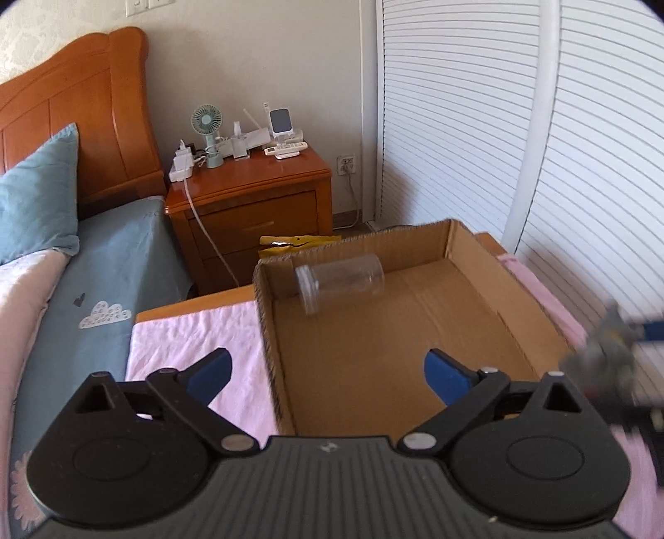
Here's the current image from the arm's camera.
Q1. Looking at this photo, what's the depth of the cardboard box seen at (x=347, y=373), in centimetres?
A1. roughly 28.4 cm

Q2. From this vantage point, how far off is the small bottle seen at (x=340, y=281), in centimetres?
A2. roughly 32.7 cm

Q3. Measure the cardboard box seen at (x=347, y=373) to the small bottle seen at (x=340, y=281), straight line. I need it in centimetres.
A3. roughly 9.7 cm

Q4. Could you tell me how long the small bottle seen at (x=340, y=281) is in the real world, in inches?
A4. roughly 3.7 in

